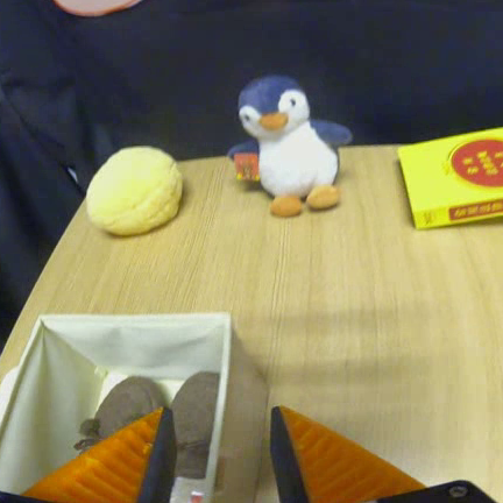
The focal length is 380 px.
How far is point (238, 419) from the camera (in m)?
0.27
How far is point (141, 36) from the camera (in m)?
0.66
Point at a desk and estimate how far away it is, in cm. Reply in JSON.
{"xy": [416, 349], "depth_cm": 38.9}
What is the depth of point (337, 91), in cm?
64.7
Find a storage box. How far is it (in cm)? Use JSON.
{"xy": [66, 374], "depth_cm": 37.5}
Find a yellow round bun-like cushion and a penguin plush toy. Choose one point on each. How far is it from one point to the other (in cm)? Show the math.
Yellow round bun-like cushion: pixel (134, 191), depth ≈ 58.2 cm
Penguin plush toy: pixel (290, 144), depth ≈ 53.4 cm
Difference across the image ≈ 24.9 cm
Depth difference = 58.2 - 53.4 = 4.8 cm
Total distance = √(difference across the image² + depth difference²) = √(24.9² + 4.8²) = 25.4 cm
